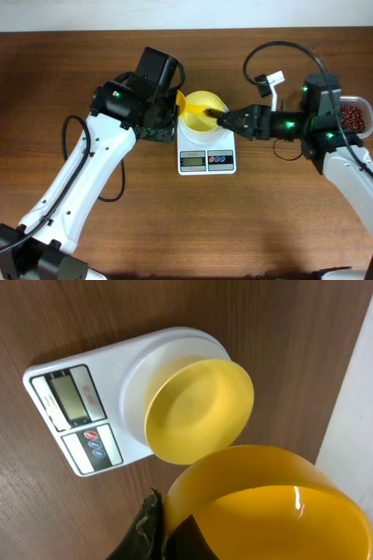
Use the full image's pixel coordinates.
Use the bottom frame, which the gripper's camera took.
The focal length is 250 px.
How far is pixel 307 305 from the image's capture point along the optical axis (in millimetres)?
347

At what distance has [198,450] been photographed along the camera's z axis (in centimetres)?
29.3

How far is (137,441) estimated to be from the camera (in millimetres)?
312

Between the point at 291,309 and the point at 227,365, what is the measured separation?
0.564 feet

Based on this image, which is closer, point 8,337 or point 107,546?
point 8,337

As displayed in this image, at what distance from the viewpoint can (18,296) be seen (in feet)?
0.667

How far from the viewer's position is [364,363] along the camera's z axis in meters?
0.438

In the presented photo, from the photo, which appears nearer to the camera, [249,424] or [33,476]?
[33,476]

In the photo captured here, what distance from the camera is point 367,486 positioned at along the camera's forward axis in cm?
51.2

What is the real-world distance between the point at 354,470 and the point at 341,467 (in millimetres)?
29

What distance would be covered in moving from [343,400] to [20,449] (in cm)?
54.1

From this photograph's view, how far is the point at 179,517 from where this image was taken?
0.074 metres

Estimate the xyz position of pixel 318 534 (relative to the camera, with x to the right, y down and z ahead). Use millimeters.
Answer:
(54, 47, 106)

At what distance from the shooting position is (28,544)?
0.359 m

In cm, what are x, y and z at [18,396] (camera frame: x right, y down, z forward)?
(-17.1, -2.4, 24.5)

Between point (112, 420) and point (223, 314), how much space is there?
7.01 inches

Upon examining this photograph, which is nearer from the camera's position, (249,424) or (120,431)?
(120,431)
